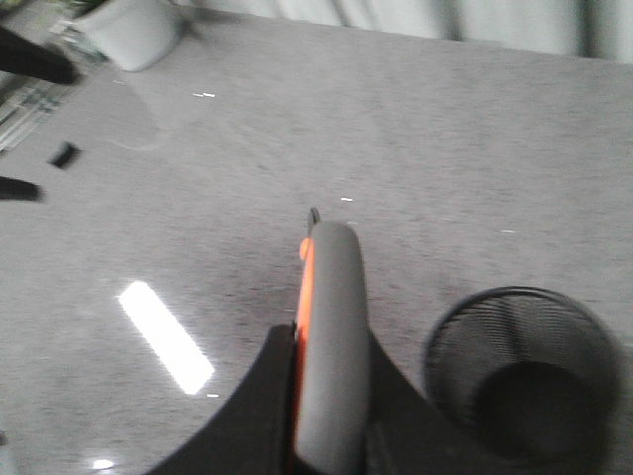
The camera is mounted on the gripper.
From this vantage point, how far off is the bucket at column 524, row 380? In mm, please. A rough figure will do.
305
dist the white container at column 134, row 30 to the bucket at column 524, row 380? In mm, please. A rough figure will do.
868
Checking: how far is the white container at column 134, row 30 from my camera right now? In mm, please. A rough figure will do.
883
